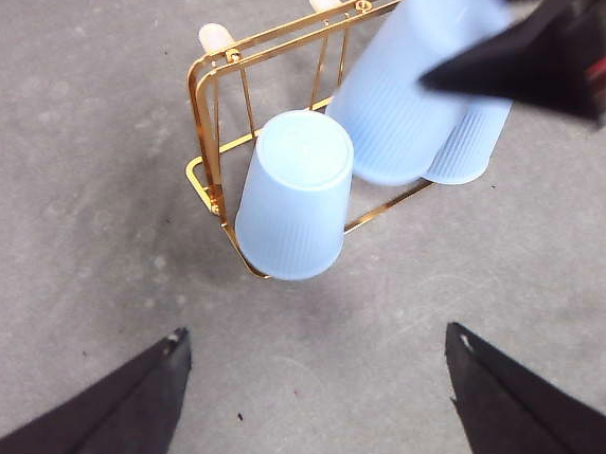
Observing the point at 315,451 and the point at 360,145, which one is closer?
the point at 360,145

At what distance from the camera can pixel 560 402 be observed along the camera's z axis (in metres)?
0.082

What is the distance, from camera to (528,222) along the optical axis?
0.445 meters

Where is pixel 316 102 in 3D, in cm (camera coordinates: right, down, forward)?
(1.3, -12.5, 48.0)

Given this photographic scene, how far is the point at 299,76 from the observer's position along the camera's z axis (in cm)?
49.4

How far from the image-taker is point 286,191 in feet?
0.766

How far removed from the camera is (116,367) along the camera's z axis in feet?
1.185

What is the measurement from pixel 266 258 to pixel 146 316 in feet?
0.495

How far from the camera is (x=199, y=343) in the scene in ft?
1.226

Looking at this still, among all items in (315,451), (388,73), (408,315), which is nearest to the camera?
(388,73)

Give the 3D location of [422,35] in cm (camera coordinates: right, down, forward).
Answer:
(5.6, -8.9, 22.3)

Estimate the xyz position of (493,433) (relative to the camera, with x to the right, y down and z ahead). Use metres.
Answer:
(0.038, 0.041, 0.095)

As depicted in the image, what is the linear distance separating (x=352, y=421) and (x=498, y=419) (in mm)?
288

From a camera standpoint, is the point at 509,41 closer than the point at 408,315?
Yes

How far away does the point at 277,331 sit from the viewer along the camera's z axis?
38.3cm

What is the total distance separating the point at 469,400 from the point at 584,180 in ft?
1.474

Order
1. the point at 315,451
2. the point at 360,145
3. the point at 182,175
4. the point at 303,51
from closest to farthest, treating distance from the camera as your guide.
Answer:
1. the point at 360,145
2. the point at 315,451
3. the point at 182,175
4. the point at 303,51

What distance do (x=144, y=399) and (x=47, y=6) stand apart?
536 millimetres

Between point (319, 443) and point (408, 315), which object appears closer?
point (319, 443)

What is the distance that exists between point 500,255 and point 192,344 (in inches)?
10.86

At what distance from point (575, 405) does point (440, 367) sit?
1.039 ft

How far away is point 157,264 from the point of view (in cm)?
39.8

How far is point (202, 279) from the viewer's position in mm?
395
